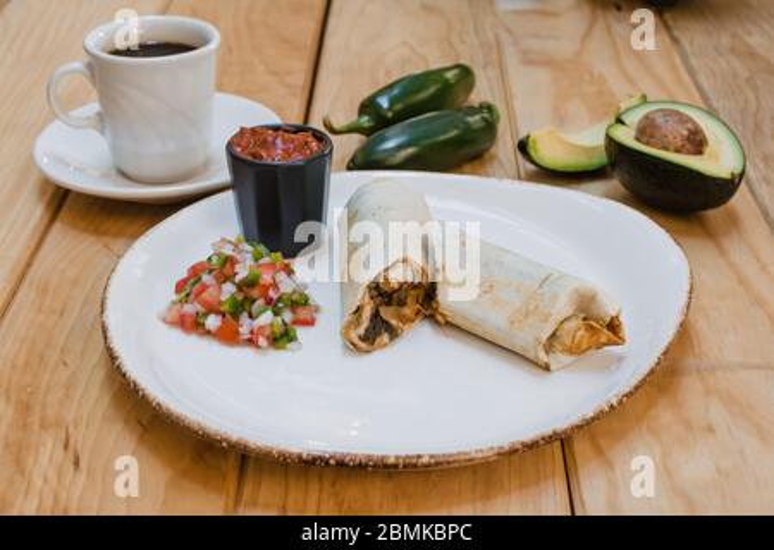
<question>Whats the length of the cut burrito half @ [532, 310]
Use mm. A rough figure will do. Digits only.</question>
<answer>93</answer>
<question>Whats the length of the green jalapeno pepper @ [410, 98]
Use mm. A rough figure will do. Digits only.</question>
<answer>103</answer>
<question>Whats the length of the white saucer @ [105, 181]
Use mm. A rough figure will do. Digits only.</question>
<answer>147</answer>
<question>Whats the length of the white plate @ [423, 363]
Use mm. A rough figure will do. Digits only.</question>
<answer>273</answer>
